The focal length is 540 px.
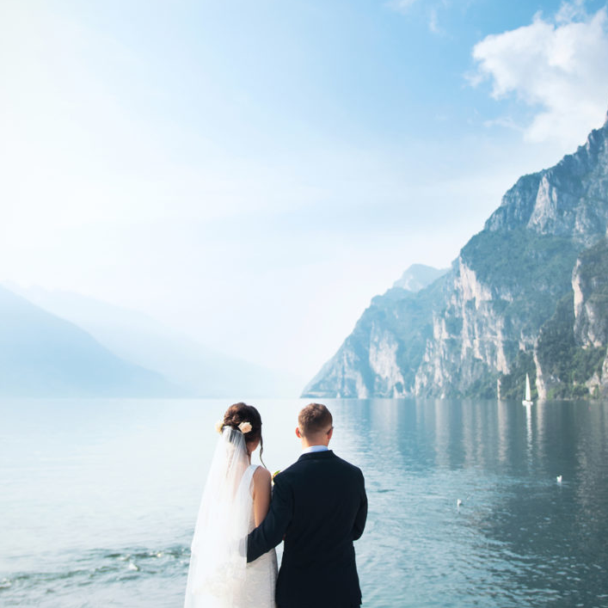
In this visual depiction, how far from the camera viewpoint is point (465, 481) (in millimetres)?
42500

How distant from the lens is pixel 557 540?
82.9ft

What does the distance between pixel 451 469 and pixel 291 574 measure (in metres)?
46.8

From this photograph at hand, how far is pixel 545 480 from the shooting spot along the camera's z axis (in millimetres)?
40652

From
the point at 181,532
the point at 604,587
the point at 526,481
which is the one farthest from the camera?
the point at 526,481

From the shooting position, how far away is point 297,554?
5.01 meters

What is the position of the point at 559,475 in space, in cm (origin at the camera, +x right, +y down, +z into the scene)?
(1938, 1314, 4075)

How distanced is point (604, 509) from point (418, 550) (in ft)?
43.1

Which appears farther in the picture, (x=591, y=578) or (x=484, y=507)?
(x=484, y=507)

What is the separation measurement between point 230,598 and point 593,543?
25011mm

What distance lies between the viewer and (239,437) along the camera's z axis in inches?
217

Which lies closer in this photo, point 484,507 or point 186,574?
point 186,574

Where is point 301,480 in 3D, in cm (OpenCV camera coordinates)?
(-2, 162, 488)

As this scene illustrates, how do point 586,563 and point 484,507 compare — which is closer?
point 586,563

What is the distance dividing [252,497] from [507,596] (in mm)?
17974

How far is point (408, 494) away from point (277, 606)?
35374 millimetres

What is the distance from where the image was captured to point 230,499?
5457 millimetres

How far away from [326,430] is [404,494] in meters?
35.8

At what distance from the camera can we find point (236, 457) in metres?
5.51

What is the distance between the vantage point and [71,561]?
24618mm

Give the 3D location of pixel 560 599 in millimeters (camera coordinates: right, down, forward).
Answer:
(8857, 10267, 18538)

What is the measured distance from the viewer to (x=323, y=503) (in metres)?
4.95

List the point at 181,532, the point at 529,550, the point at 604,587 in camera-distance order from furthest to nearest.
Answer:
1. the point at 181,532
2. the point at 529,550
3. the point at 604,587
